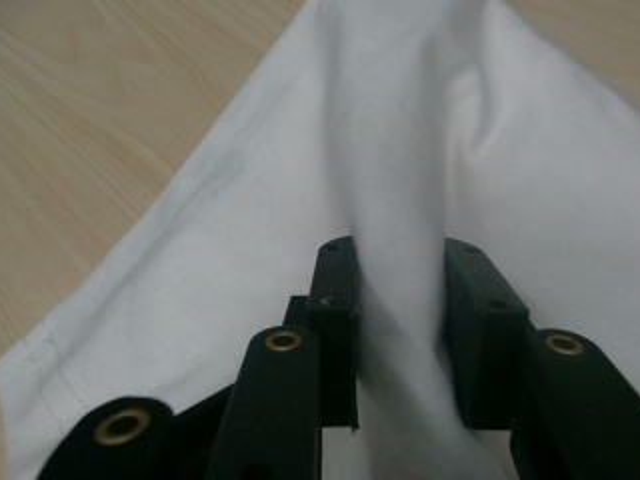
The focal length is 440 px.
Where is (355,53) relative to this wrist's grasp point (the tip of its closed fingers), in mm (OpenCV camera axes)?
(-8, -55, 0)

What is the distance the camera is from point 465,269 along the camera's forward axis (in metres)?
0.073

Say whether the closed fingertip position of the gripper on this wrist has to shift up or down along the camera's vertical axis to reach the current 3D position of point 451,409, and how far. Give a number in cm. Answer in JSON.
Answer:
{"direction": "down", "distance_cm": 2.3}

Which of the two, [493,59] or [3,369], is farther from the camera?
[3,369]

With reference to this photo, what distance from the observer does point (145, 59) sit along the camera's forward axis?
7.71 inches

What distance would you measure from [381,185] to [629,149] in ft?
0.180

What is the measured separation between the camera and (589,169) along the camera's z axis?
8.8cm

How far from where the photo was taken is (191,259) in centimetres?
10.0

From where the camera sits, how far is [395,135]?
0.090 meters

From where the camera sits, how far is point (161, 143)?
6.79 inches

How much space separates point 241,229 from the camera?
101mm

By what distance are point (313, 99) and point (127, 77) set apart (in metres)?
0.114

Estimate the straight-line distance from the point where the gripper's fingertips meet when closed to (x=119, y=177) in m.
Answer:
0.113

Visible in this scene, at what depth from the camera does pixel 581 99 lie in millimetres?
94

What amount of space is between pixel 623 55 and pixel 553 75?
81mm

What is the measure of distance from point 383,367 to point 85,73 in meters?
0.193

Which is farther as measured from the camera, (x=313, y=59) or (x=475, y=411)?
(x=313, y=59)

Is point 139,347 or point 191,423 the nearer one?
point 191,423

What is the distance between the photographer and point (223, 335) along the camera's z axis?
0.299ft

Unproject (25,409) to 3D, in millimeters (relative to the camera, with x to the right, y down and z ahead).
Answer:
(-76, 44, 118)

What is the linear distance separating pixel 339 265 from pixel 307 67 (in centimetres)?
7.9

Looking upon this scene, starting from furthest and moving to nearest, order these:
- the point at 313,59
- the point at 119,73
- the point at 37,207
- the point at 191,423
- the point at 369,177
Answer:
1. the point at 119,73
2. the point at 37,207
3. the point at 313,59
4. the point at 369,177
5. the point at 191,423

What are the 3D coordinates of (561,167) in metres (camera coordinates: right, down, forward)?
(0.052, -0.016, 0.090)

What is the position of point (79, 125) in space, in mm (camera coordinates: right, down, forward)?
(-98, -47, 185)

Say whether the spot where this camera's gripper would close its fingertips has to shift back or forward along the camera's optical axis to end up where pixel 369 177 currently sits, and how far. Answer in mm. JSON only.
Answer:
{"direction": "back", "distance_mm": 25}

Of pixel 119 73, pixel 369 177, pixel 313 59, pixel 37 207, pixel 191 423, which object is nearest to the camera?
pixel 191 423

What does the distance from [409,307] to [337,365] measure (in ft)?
0.057
